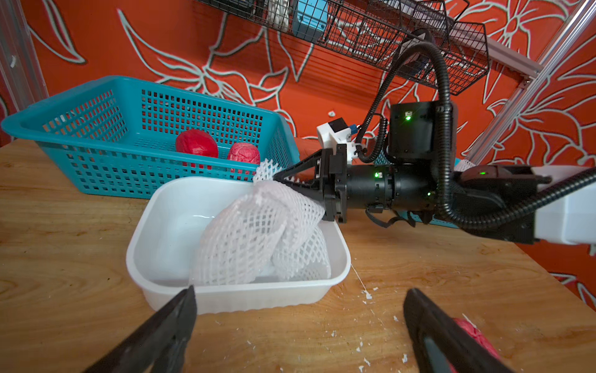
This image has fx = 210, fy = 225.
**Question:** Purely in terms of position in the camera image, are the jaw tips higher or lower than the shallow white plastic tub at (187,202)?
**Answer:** lower

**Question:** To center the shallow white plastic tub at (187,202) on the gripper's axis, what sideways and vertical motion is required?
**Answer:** 17.0 cm to the left / 8.0 cm down

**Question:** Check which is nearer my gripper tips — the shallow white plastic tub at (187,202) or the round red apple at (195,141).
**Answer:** shallow white plastic tub

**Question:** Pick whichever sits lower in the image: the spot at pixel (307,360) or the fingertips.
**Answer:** the spot at pixel (307,360)

